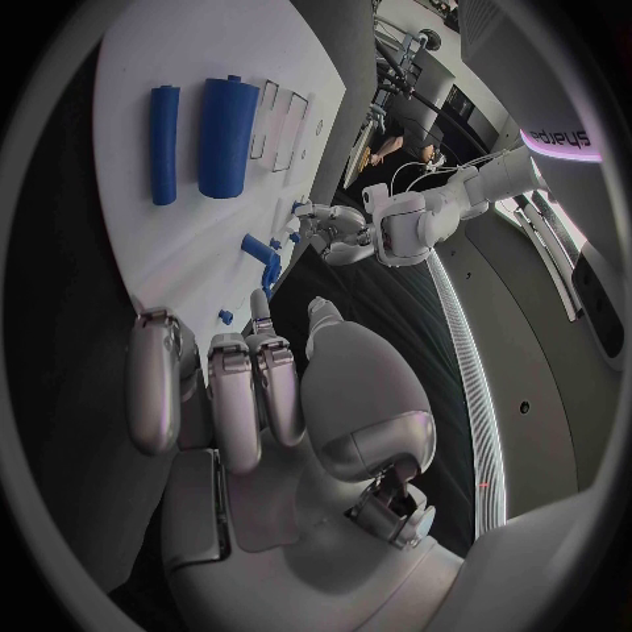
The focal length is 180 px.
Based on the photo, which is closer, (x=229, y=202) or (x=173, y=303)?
(x=173, y=303)

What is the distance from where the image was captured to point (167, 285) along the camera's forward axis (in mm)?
98

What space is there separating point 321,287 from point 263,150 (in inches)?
44.12

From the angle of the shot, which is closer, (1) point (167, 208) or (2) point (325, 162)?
(1) point (167, 208)

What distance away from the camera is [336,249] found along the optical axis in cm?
32.8

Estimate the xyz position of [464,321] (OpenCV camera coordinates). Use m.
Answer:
(1.891, 0.063, 1.722)

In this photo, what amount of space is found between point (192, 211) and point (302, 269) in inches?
46.47

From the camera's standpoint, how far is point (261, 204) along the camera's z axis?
0.202 meters

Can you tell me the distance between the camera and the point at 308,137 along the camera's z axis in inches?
8.26

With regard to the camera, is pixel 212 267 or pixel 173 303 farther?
pixel 212 267

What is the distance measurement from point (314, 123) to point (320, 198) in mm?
363

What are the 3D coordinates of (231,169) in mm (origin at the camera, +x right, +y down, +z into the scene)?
(-49, -71, 88)

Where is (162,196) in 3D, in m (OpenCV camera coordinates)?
(-0.080, -0.051, 0.068)

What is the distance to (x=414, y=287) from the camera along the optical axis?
1.898 m

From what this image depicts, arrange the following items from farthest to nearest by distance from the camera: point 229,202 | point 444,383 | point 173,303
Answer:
point 444,383, point 229,202, point 173,303

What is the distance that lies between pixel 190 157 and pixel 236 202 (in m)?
0.073

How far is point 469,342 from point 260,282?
225.4 cm

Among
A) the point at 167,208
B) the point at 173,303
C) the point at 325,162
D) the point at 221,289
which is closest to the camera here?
the point at 167,208

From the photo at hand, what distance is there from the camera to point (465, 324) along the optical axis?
169.1cm

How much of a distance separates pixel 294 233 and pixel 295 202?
3.02 inches

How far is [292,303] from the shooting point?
1.064 metres

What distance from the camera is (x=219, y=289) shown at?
17.4 cm

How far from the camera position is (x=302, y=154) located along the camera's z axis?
0.734 ft
